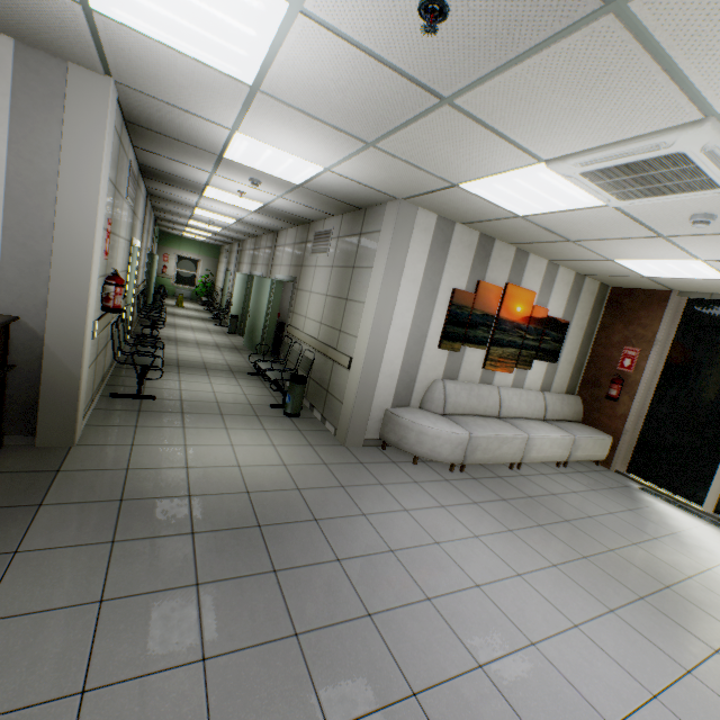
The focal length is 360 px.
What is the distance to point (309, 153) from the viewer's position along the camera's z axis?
11.9 ft

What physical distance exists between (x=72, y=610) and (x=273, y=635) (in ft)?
3.59

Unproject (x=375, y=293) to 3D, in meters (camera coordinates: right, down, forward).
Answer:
(0.20, -0.87, 4.69)

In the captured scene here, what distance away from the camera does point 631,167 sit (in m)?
2.45

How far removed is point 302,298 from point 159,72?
4634 mm

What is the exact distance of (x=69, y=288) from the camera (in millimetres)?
3193

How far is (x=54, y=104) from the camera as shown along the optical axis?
290 centimetres

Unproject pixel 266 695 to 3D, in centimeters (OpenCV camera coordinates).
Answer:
(-46, 164, 175)

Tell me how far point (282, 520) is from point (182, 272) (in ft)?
64.5

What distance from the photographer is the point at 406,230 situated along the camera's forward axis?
181 inches

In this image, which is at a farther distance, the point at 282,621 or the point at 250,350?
the point at 250,350

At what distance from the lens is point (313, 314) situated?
6602mm

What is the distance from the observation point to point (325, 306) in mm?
6141

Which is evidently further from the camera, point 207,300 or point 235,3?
point 207,300

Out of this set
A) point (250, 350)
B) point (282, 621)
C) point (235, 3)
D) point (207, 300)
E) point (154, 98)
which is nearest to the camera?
point (235, 3)

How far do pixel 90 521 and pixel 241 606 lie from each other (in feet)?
4.37

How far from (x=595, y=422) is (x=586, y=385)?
0.73m

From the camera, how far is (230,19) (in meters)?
1.98

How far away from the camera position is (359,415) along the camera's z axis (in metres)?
4.93

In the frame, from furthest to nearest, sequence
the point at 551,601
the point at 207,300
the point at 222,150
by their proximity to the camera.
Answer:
the point at 207,300
the point at 222,150
the point at 551,601

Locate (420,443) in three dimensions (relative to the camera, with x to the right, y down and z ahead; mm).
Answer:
(792, 1103, 4738)

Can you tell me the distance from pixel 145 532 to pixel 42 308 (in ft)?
7.14

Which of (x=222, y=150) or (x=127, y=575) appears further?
(x=222, y=150)
